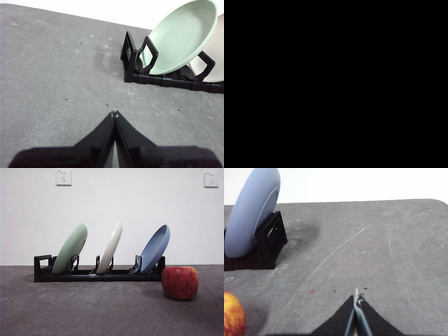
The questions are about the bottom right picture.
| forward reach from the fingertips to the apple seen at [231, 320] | 5.2 cm |
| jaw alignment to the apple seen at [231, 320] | left 13.8 cm, then down 5.9 cm |
